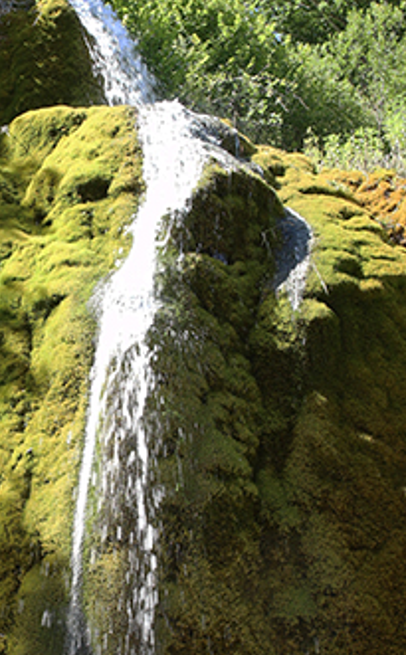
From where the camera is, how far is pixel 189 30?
14.3 meters

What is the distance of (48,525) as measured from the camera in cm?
587

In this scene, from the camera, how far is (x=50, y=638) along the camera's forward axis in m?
5.56

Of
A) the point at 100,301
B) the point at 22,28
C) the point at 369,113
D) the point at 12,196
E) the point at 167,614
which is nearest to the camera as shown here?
the point at 167,614

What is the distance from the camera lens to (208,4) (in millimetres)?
14425

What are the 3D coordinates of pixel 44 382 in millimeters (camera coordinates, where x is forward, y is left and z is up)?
(6559, 1073, -376)

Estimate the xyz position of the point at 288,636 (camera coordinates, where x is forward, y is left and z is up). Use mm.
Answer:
(5873, -514, -1869)

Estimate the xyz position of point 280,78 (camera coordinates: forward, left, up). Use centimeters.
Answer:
(1434, -104, 346)

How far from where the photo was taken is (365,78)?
1665cm

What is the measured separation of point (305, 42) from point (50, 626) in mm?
16427

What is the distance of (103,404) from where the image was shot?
20.2 ft

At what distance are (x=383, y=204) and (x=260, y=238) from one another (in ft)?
5.88

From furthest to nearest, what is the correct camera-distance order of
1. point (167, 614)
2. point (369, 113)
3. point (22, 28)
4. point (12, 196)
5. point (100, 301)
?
point (369, 113) > point (22, 28) > point (12, 196) > point (100, 301) > point (167, 614)

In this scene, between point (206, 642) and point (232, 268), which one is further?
point (232, 268)

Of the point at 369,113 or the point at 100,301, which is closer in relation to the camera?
the point at 100,301

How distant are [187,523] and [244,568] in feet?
1.52

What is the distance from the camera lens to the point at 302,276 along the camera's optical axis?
7288 millimetres

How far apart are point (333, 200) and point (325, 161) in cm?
320

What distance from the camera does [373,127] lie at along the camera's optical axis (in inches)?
541

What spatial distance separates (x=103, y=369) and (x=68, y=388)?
28 cm

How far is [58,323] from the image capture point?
6.72 m

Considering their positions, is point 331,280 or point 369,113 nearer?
point 331,280

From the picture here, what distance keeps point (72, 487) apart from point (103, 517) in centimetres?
31
